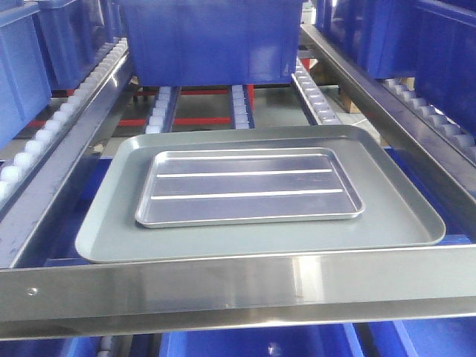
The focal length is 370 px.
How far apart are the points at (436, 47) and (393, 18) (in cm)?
12.7
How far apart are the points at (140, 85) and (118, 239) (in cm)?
47.2
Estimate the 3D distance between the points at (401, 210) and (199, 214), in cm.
21.5
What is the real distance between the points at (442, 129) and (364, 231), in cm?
31.9
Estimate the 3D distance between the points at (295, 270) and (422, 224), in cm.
14.5
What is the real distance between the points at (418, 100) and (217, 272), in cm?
54.5
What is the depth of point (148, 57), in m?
0.721
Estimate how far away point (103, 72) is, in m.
0.870
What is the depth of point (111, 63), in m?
0.937
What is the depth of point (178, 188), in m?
0.425
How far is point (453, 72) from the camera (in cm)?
58.3
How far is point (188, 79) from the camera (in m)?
0.750
